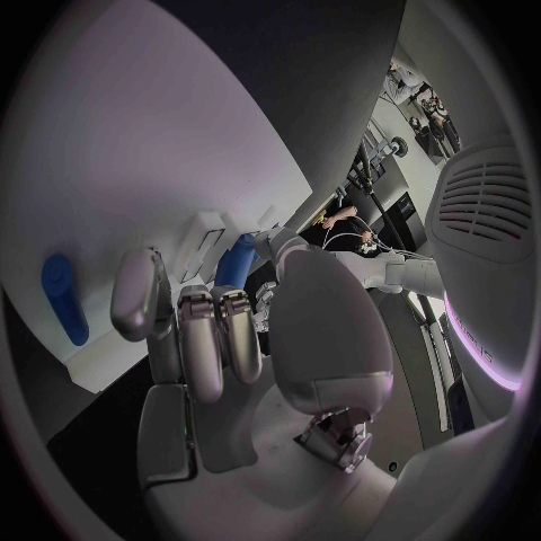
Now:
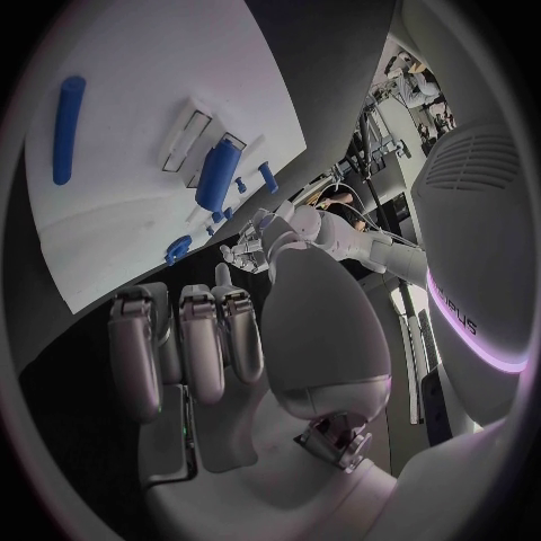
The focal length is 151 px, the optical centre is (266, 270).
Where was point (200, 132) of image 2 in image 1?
[213, 243]
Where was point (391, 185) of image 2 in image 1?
[393, 189]
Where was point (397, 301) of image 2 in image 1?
[415, 302]
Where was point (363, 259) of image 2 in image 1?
[380, 285]
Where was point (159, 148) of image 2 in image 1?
[173, 261]
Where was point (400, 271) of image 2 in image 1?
[417, 286]
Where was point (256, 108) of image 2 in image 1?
[265, 190]
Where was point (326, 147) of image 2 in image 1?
[330, 181]
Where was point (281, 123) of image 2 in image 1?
[289, 188]
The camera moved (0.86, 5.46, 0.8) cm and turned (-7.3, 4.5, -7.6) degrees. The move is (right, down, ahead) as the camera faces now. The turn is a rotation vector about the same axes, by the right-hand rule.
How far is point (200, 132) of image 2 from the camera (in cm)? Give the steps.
Match in image 1: (213, 243)
Lens distortion: too large to triangulate
Estimated depth ~ 9.9 cm
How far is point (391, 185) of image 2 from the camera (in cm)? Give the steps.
Match in image 1: (393, 189)
Lens distortion: too large to triangulate
Estimated depth ~ 102.8 cm
